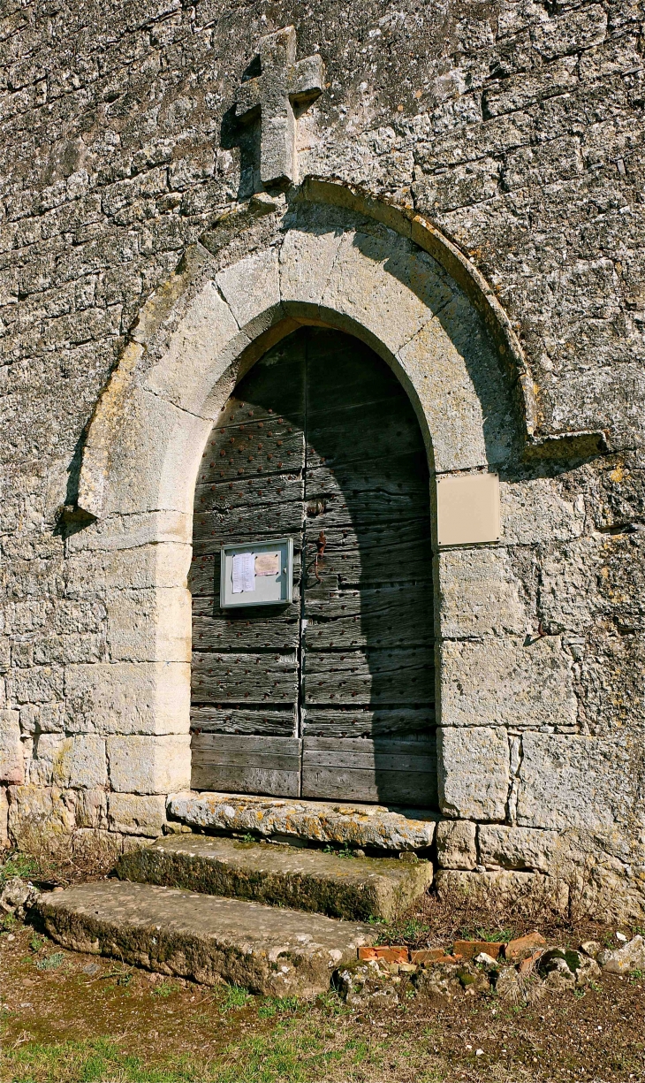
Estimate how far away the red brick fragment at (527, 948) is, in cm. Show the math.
Edge pixels: (504, 954), (545, 938)
Real span ≈ 15.6 cm
Apparent span = √((545 - 504)² + (954 - 938)²) = 44 px
Focal length ≈ 850 px
Depth = focal length × real span / apparent span = 850 × 15.6 / 44 = 301.4 cm
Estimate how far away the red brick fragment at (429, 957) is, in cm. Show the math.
Edge pixels: (410, 958), (445, 954)
Real span ≈ 12.6 cm
Apparent span = √((445 - 410)² + (958 - 954)²) = 35 px
Depth = focal length × real span / apparent span = 850 × 12.6 / 35 = 306.0 cm
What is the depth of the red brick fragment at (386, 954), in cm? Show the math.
Edge pixels: (357, 954), (409, 954)
Real span ≈ 18.4 cm
Apparent span = 409 - 357 = 52 px
Depth = focal length × real span / apparent span = 850 × 18.4 / 52 = 300.8 cm
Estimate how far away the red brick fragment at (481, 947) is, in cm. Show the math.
Edge pixels: (453, 948), (501, 950)
Real span ≈ 17.2 cm
Apparent span = √((501 - 453)² + (950 - 948)²) = 48 px
Depth = focal length × real span / apparent span = 850 × 17.2 / 48 = 304.6 cm
